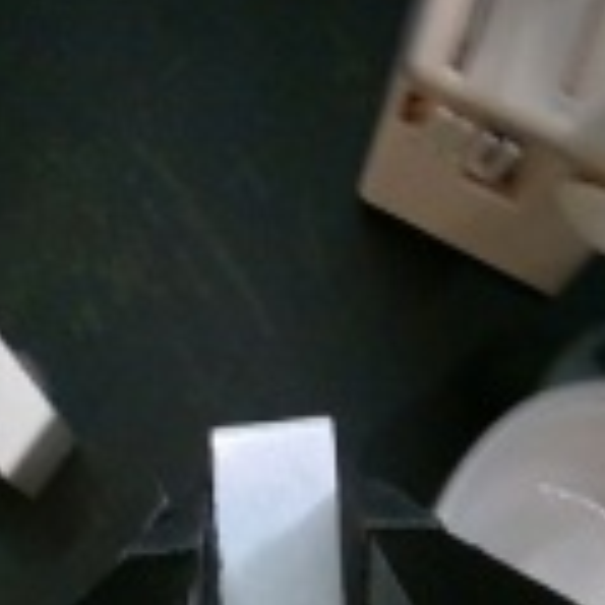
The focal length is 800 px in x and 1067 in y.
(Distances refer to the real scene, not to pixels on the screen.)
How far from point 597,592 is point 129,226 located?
0.514 feet

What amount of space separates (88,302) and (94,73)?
5.7cm

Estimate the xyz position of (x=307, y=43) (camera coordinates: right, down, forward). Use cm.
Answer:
(0.1, -6.1, 26.3)

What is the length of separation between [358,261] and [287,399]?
0.127 feet

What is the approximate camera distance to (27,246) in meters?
0.242

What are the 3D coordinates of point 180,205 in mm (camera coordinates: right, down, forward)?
(-38, -22, 247)

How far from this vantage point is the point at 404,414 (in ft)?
0.773

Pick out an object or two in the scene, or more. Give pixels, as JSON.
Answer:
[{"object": "white knife block", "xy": [577, 38]}]

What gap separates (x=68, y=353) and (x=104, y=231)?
31 millimetres

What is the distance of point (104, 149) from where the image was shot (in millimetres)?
250

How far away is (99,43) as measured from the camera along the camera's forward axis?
0.259m

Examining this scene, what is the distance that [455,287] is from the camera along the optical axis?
0.808 feet

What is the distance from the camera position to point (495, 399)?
0.781ft

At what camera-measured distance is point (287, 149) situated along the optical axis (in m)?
0.254

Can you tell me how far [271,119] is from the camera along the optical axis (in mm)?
256
